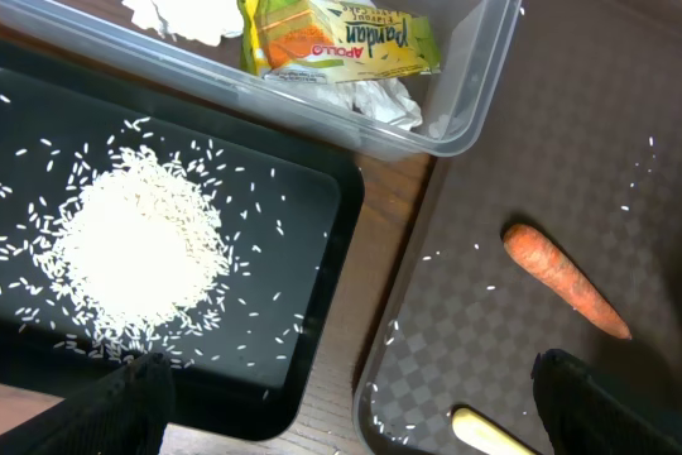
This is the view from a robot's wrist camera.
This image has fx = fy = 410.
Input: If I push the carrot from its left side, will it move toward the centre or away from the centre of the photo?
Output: away from the centre
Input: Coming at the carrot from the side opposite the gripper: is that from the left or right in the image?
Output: right
